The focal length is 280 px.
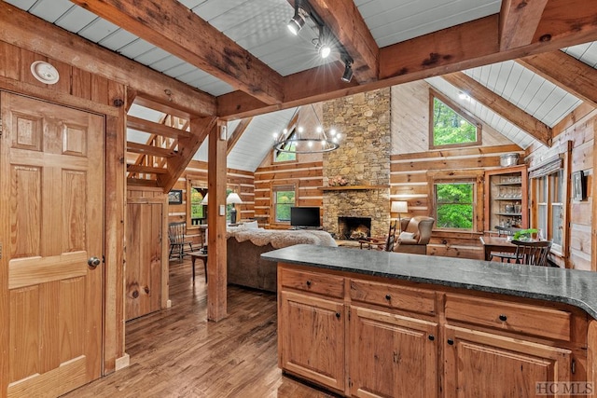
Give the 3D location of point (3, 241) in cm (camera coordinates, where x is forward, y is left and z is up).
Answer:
(181, 192, -28)

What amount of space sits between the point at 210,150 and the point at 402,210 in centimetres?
532

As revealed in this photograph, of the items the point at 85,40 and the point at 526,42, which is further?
the point at 85,40

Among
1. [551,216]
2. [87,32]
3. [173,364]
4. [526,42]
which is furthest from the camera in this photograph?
[551,216]

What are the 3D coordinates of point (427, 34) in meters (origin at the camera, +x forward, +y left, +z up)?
(2.05, -0.95, 1.21)

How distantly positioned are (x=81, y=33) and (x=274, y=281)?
3.61m

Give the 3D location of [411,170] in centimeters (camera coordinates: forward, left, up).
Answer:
(728, -297, 76)

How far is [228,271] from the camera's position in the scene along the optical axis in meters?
4.84

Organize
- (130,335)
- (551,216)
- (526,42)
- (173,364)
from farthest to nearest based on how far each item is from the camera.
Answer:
(551,216) > (130,335) > (173,364) > (526,42)

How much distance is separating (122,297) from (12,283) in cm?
75

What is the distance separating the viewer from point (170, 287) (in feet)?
15.4

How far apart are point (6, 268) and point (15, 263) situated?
5 centimetres

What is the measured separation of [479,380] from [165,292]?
358 centimetres

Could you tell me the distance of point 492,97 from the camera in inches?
165

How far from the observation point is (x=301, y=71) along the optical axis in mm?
2688

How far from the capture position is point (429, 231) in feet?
20.9

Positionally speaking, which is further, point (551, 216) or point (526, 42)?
point (551, 216)

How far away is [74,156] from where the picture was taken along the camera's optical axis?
2.15 m

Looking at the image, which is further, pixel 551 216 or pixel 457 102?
pixel 457 102

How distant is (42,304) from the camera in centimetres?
198

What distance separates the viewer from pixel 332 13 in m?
1.50

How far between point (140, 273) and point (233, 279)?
1608 millimetres

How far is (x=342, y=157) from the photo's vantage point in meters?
8.26
